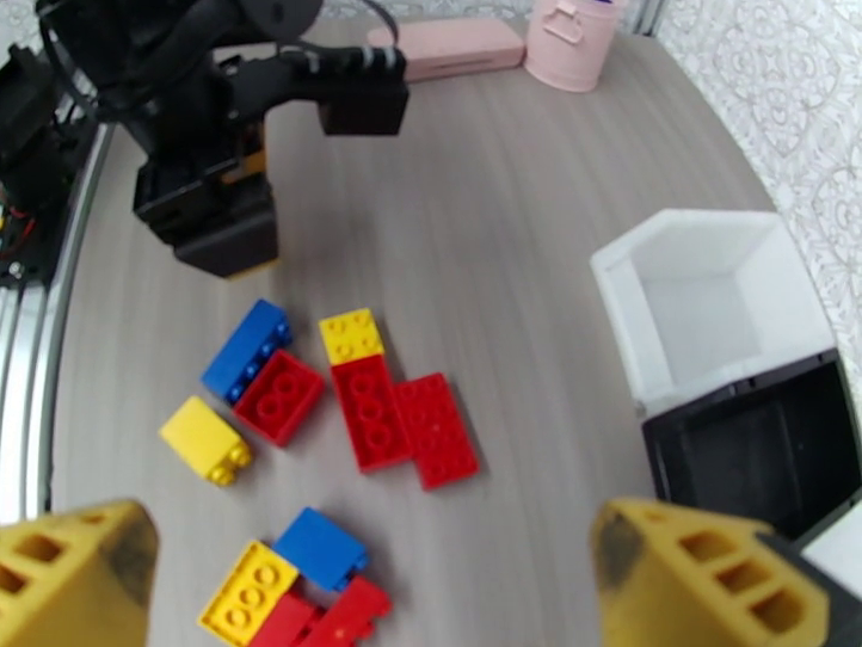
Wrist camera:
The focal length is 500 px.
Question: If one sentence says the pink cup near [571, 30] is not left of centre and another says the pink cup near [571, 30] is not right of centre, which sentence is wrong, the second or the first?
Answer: the second

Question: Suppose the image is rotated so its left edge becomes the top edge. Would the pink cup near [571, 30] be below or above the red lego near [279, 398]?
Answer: below

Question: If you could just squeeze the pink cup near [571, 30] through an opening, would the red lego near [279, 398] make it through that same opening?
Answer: yes

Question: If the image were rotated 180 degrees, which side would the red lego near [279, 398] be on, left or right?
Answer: right

